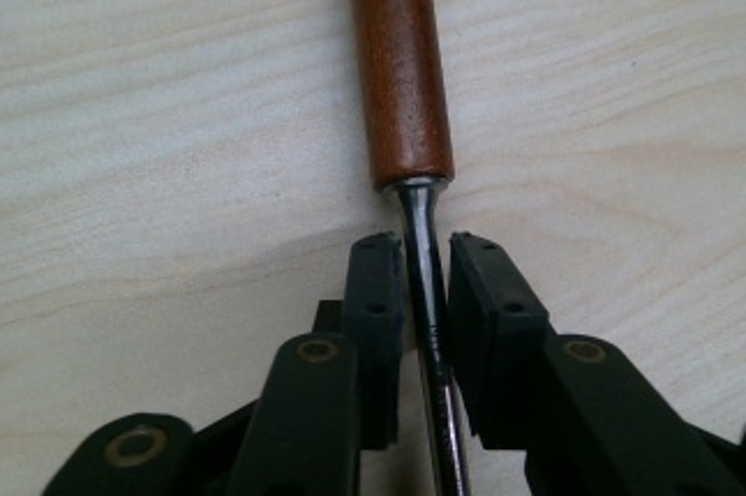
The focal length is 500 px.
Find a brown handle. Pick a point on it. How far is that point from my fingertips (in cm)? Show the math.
Where the fingertips would meet: pixel (435, 286), depth ≈ 11.2 cm
Brown handle: pixel (405, 111), depth ≈ 9.0 cm
Ahead = object depth - fingertip depth = 9.0 - 11.2 = -2.2 cm
Right of the fingertips ≈ -0.7 cm
Down from the fingertips ≈ -3.2 cm
Distance = √(ahead² + right² + down²) = √((-2.2)² + (-0.7)² + (-3.2)²) = 3.9 cm
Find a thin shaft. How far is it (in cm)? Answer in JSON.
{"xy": [416, 192], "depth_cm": 9.3}
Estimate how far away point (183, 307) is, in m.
0.111
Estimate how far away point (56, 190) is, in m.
0.109
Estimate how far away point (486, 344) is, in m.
0.077
